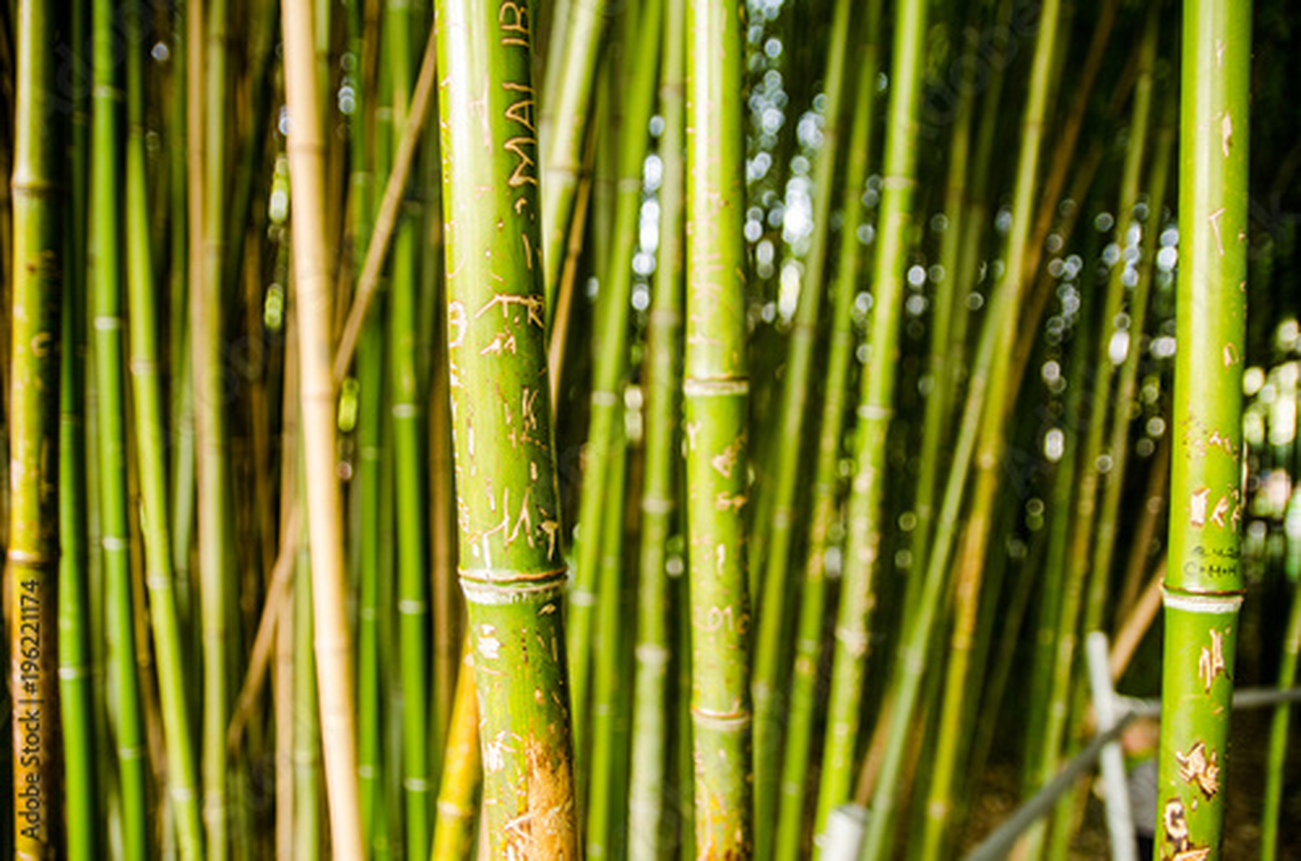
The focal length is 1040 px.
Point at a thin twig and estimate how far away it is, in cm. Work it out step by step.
Pixel: (388, 211)
Endpoints: (336, 381), (435, 29)
Span in the image = √((435 - 336)² + (381 - 29)²) = 366 px
Real span ≈ 50.0 cm
Distance from the camera = focal length × real span / span in the image = 1040 × 50.0 / 366 = 142.1 cm
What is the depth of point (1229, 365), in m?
1.050
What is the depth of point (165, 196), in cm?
154.9
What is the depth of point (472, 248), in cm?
92.0
